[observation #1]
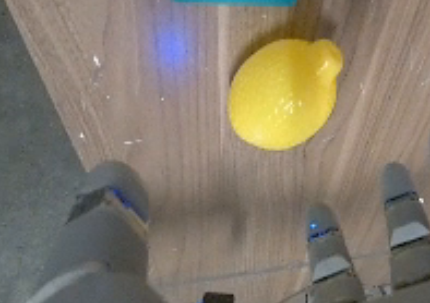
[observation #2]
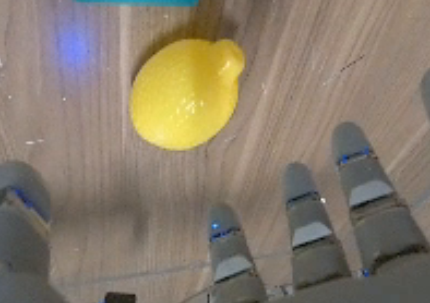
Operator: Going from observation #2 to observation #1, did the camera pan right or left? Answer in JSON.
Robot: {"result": "left"}
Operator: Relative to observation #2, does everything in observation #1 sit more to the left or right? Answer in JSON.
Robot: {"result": "right"}
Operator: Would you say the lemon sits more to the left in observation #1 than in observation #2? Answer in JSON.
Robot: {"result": "no"}
